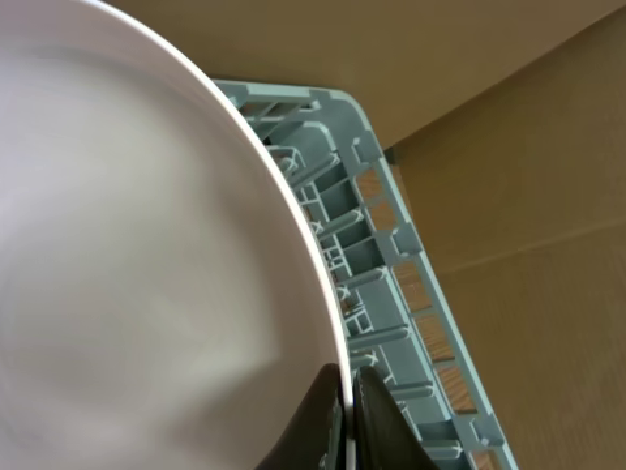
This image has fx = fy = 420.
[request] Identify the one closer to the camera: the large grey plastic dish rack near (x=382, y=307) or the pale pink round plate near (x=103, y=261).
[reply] pale pink round plate
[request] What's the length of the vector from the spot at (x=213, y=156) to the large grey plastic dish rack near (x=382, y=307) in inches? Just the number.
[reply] 11.5
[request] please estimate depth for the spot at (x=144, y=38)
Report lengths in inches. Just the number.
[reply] 4.0
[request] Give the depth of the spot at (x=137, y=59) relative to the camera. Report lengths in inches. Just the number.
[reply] 4.4
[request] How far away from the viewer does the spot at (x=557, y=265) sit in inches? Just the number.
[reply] 16.8
